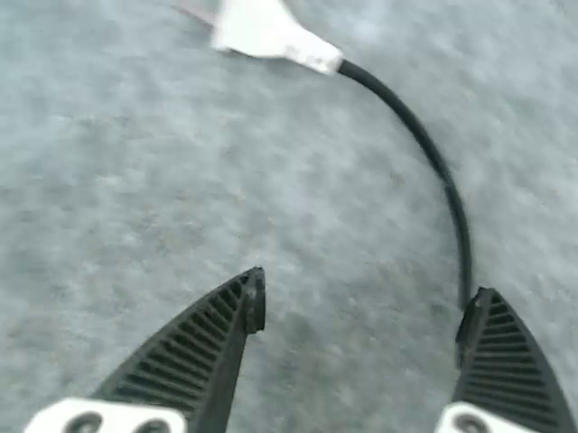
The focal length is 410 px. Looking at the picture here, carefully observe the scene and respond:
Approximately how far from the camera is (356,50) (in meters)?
0.15
